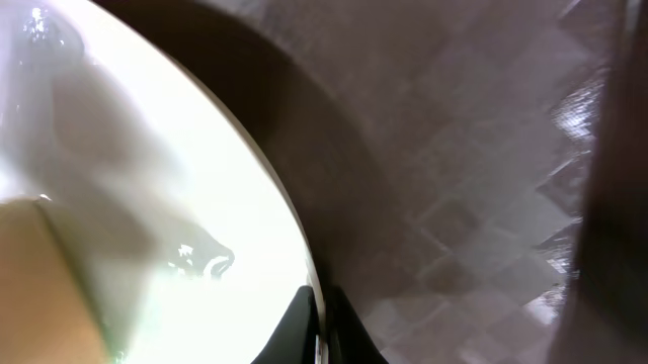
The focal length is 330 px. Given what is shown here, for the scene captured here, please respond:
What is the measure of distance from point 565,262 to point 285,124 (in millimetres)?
78

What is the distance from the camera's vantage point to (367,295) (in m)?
0.098

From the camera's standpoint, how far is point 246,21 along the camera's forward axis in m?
0.077

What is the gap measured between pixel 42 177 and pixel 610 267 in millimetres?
166

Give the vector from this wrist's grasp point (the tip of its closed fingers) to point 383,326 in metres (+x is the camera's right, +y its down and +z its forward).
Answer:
(0.019, 0.010, 0.006)

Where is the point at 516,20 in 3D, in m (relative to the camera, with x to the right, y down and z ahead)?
(0.039, -0.032, 0.065)

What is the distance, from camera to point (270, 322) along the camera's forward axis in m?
0.106

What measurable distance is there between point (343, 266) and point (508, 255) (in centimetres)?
4.4

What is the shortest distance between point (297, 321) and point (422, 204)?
0.041 metres

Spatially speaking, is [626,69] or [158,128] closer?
[626,69]

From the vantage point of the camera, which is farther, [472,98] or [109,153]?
[109,153]

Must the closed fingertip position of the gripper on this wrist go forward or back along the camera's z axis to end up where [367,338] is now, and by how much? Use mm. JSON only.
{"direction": "back", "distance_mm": 31}

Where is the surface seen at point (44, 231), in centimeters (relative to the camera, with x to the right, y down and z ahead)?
(-10.0, 1.8, 11.7)

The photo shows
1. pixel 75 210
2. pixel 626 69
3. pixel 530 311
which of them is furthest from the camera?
pixel 75 210

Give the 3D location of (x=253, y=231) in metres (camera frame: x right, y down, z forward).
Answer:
(-0.019, 0.014, 0.095)

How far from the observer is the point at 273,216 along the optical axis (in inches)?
3.59

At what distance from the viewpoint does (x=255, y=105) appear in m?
0.084

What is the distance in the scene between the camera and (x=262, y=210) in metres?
0.091

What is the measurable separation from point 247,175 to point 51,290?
0.096 metres

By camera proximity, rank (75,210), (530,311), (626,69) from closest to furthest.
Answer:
(626,69) < (530,311) < (75,210)

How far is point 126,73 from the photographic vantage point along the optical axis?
0.278ft

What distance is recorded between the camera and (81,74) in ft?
0.289

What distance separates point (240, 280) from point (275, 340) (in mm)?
44

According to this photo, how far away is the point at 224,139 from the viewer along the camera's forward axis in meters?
0.086

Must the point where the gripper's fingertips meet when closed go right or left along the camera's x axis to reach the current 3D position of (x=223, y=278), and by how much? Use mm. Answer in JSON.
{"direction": "left", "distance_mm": 31}

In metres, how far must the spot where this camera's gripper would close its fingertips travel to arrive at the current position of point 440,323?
0.036
